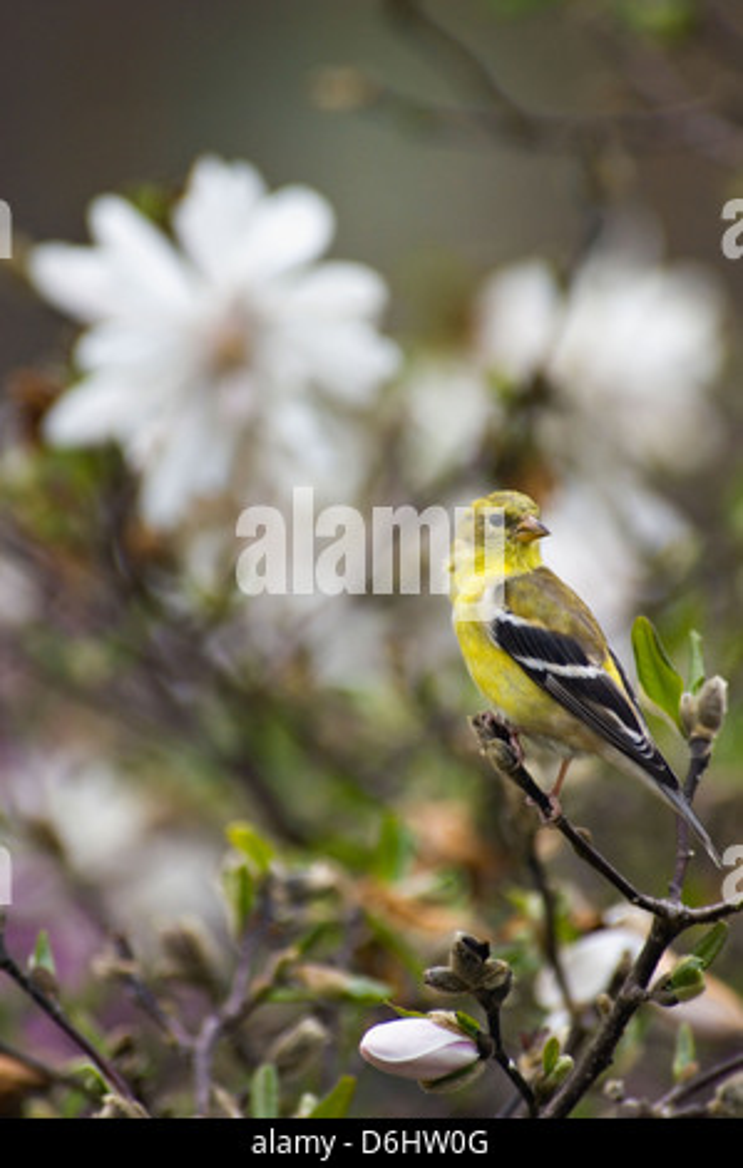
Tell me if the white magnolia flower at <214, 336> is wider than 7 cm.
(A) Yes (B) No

(A)

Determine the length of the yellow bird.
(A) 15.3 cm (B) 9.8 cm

(B)

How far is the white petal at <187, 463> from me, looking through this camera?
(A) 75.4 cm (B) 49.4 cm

(A)

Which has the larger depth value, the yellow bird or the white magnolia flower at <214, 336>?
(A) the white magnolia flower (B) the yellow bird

(A)

